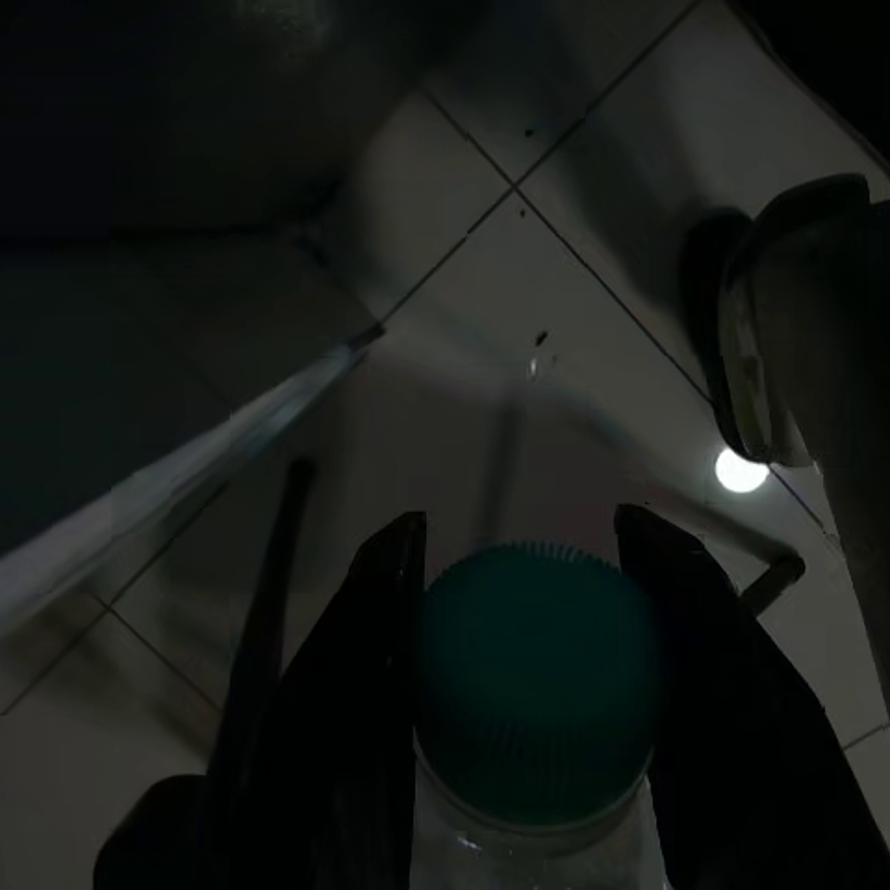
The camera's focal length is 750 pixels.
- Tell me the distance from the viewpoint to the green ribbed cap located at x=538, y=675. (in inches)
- 2.9 in
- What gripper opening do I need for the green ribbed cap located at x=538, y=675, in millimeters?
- 25 mm
